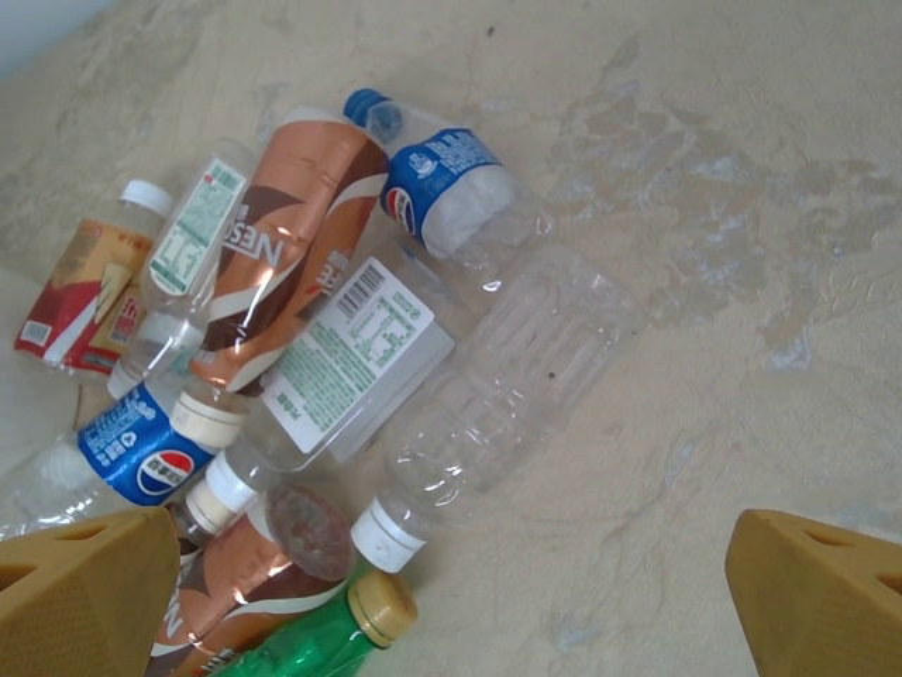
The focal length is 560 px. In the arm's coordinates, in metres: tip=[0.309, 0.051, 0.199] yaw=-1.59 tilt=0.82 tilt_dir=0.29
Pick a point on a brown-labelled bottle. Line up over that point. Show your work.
Brown-labelled bottle: at (291, 239)
Going straight down, the gripper lands at: (574, 517)
Offset right in the picture ≈ -0.107 m
Offset up in the picture ≈ 0.118 m
Picture right, in the arm's axes = (cos(yaw), sin(yaw)) = (cos(-1.59), sin(-1.59)) = (-0.019, -1.000)
Picture up, in the arm's axes = (-sin(yaw), cos(yaw)) = (1.000, -0.019)
Move = offset right * picture right + offset up * picture up = -0.107 * (-0.019, -1.000) + 0.118 * (1.000, -0.019) = (0.120, 0.105) m
Goal = tip + move = (0.309, 0.051) + (0.120, 0.105) = (0.429, 0.156) m
Distance to move = sqrt(0.120^2 + 0.105^2) = 0.159 m
Lined up already (within 0.02 m)? 0.159 >= 0.02, so no
